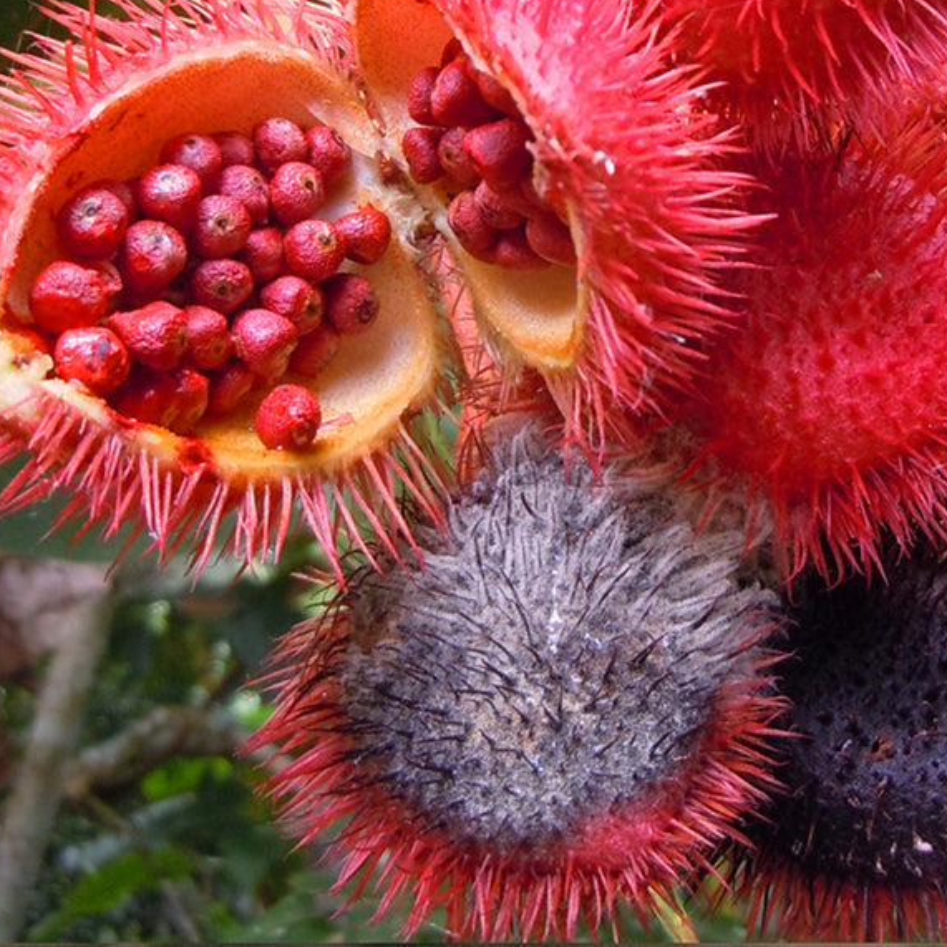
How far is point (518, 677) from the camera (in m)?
0.13
